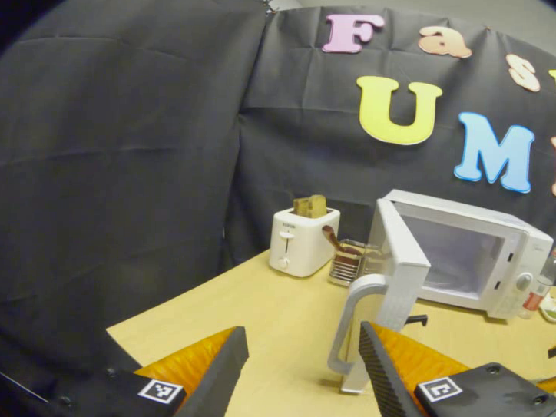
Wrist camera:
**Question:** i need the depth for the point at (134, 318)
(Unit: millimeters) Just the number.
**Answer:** 379

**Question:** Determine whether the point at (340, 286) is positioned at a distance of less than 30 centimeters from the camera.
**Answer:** No

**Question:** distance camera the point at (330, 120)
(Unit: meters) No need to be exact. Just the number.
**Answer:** 0.93

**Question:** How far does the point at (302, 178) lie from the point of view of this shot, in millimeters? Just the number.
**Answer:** 1016

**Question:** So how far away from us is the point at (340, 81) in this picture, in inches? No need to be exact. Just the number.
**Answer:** 35

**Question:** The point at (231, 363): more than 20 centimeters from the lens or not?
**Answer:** No

